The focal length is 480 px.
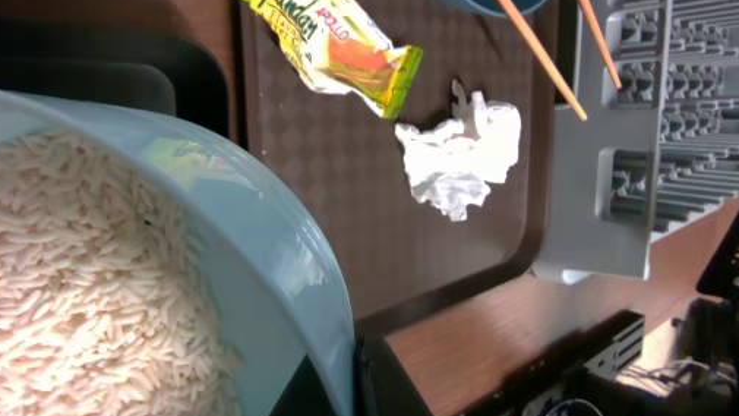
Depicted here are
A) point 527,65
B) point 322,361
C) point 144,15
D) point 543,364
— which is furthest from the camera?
point 543,364

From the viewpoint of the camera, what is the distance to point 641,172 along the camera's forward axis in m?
0.398

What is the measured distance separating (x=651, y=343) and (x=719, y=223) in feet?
0.996

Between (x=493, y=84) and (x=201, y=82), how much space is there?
0.260m

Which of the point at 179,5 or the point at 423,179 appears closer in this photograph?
the point at 179,5

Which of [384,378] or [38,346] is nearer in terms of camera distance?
[384,378]

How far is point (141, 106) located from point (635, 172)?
376 mm

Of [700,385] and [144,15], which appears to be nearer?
[144,15]

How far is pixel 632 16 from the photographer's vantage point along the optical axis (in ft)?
1.254

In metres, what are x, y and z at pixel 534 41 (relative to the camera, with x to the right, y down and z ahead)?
(0.108, -0.109, 0.312)

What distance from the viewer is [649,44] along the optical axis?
14.82 inches

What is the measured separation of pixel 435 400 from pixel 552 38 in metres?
0.330

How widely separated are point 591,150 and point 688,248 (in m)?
0.515

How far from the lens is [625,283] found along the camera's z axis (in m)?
0.652

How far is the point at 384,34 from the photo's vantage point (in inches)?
12.16

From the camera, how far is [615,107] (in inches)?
15.79

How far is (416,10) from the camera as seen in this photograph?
32.5 centimetres

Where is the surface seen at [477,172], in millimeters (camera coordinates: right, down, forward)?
(81, -27, 361)

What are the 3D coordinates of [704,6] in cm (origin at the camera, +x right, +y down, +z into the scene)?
(36.3, -21.9, 52.2)

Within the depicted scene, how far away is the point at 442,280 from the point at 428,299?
0.023 m

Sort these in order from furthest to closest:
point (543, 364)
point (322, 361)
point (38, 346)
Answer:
point (543, 364) → point (38, 346) → point (322, 361)

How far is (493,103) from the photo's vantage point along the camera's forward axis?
1.197 feet

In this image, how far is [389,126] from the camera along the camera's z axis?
32.6 cm
